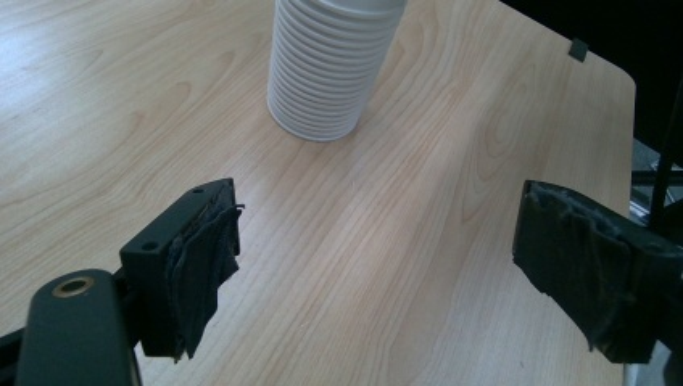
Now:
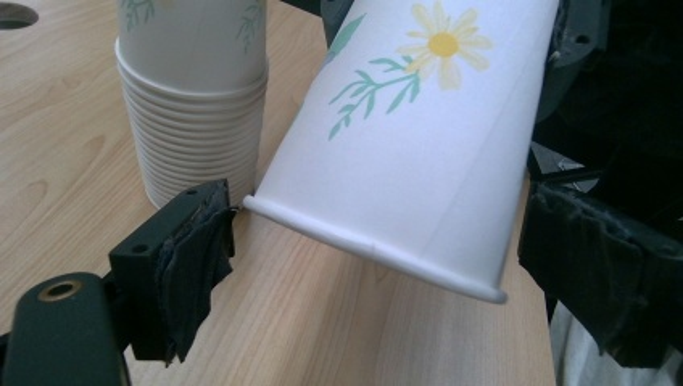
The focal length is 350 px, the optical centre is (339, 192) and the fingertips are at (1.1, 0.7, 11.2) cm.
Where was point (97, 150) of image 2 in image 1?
[228, 63]
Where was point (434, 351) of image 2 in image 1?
[507, 292]
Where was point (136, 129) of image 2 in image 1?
[277, 37]
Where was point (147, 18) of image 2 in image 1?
out of view
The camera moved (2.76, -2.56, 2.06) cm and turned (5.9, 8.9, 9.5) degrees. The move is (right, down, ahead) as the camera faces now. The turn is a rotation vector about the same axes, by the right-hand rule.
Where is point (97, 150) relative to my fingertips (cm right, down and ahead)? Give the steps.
Same point in image 1: (228, 63)
Lens distortion: small
With the camera's turn undone = (228, 63) rotated by (-5.9, -8.9, -9.5) degrees = (151, 120)
Shift in x = 151 − 97 = 54 px
Pixels from centre = 151 − 339 = -188 px
Depth = (focal length × move right − pixels from centre × move ahead) ÷ shift = (350 × 2.76 − (-188) × 2.06) ÷ 54 = (966 − (-387.28)) ÷ 54 = 1353.28 ÷ 54 = 25.1 cm
Right of the camera ≈ -17.6 cm
Down from the camera ≈ -3.0 cm
From the fingertips = (right, down, depth) − fingertips = (-17.6, -3.0, 25.1) − (1.1, 0.7, 11.2) = (-18.7, -3.7, 13.9) cm
Between the fingers? no
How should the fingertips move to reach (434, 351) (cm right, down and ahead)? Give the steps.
Same point in image 1: (507, 292)
Lens distortion: small
With the camera's turn undone = (507, 292) rotated by (-5.9, -8.9, -9.5) degrees = (465, 300)
Shift in y = 300 − 351 = -51 px
Pixels from centre = 300 − 192 = 108 px
Depth = (focal length × move down − pixels from centre × move ahead) ÷ shift = (350 × (-2.56) − 108 × 2.06) ÷ (-51) = (-896 − 222.48) ÷ (-51) = -1118.48 ÷ (-51) = 21.9 cm
Right of the camera = (x − centre x) × depth ÷ focal length = (434 − 339) × 21.9 ÷ 350 = 5.9 cm
Down from the camera = (y − centre y) × depth ÷ focal length = (351 − 192) × 21.9 ÷ 350 = 9.9 cm
From the fingertips = (right, down, depth) − fingertips = (5.9, 9.9, 21.9) − (1.1, 0.7, 11.2) = (4.8, 9.2, 10.7) cm
Between the fingers? no
